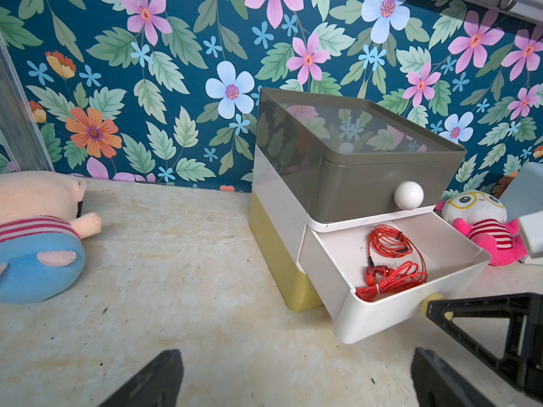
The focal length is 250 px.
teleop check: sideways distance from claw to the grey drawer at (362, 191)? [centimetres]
right by 5.9 cm

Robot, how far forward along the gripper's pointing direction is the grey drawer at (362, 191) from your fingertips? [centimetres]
16.7 cm

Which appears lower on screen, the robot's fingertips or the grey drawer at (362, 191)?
the robot's fingertips

